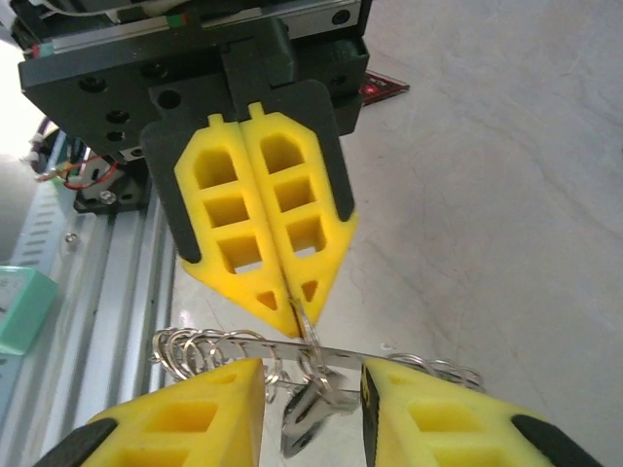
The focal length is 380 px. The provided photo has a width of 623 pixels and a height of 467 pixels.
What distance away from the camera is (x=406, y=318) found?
0.963ft

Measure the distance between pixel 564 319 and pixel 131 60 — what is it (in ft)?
1.062

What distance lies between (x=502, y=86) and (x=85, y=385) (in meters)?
0.510

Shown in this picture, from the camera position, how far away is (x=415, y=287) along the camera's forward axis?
307 millimetres

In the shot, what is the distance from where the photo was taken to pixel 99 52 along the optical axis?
0.102m

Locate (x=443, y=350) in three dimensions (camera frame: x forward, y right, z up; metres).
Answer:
(0.278, 0.100, -0.085)

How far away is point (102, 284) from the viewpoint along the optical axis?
0.322 metres

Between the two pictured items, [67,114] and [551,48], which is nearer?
[67,114]

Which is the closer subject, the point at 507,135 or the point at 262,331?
the point at 262,331

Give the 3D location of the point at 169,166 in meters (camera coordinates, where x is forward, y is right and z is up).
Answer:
(0.100, -0.036, 0.018)

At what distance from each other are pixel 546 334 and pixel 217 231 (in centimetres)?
28.0

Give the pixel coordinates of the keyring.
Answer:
(409,363)

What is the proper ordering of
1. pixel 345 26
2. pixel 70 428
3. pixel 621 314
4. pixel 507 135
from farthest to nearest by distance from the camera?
pixel 507 135 → pixel 621 314 → pixel 70 428 → pixel 345 26

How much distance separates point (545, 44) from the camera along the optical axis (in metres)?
0.485

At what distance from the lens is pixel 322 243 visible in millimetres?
111

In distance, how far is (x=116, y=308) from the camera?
1.014 feet

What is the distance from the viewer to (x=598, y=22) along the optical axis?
19.91 inches

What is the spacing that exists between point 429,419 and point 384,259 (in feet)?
0.836
